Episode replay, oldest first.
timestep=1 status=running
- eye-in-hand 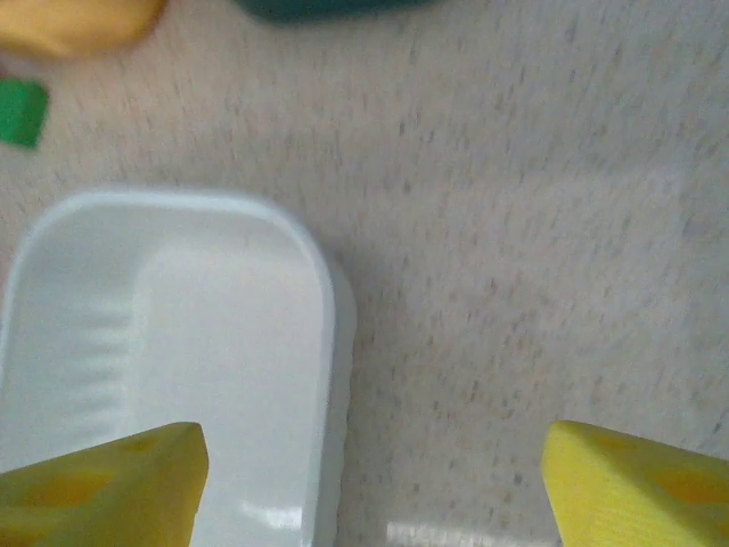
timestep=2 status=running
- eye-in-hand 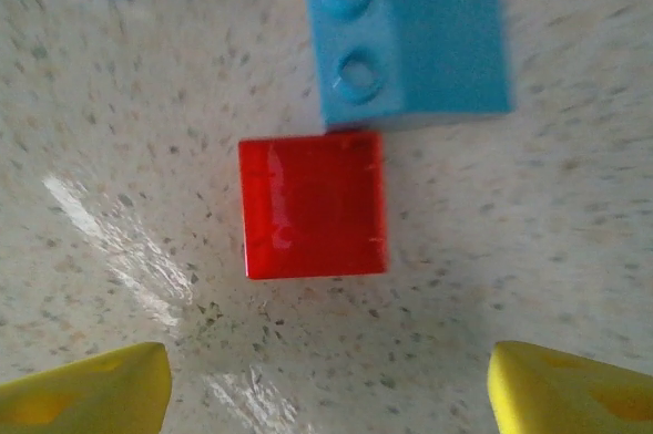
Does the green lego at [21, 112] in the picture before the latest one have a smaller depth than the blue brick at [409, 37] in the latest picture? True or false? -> false
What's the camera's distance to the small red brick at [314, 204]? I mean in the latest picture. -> 3.9 in
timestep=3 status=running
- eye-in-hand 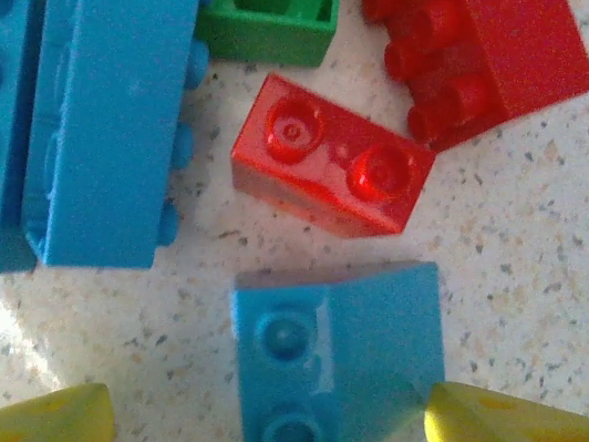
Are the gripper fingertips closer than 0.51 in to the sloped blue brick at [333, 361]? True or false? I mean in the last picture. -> false
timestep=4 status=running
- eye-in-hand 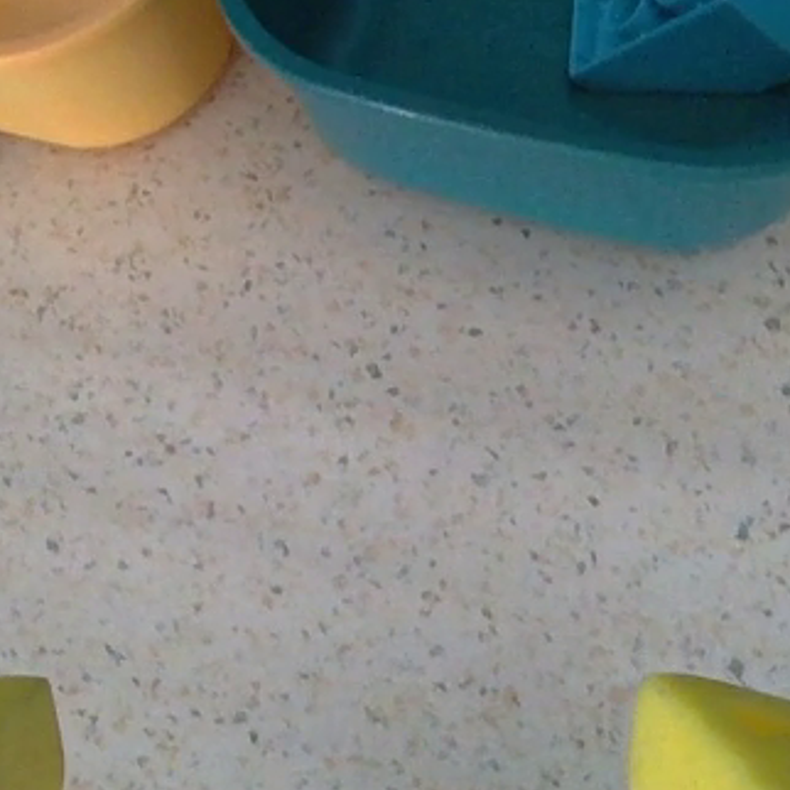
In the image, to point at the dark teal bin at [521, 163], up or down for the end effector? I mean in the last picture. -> up
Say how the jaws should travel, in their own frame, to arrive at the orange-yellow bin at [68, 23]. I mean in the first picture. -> left 6.7 in / up 3.6 in / forward 8.6 in
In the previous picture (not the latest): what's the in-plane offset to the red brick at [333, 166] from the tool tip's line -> right 0.4 in / up 2.1 in
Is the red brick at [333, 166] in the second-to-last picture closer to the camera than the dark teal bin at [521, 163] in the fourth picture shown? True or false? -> true
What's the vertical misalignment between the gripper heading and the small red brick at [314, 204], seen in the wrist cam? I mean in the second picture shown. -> up 1.1 in
